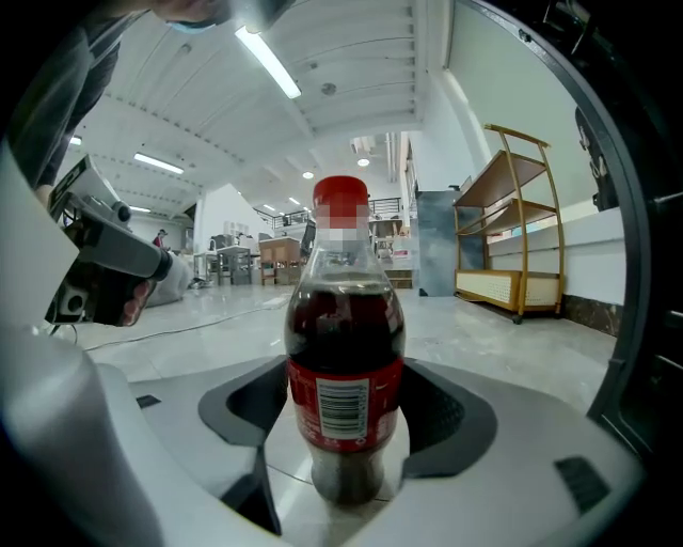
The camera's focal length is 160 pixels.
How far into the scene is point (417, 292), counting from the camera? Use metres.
1.255 m
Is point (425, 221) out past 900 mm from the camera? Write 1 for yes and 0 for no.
1
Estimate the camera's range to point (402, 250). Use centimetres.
203.0 cm
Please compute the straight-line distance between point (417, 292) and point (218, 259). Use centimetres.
385.3 cm
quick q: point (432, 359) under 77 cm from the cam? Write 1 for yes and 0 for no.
1
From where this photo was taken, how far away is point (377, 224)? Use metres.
2.756 m
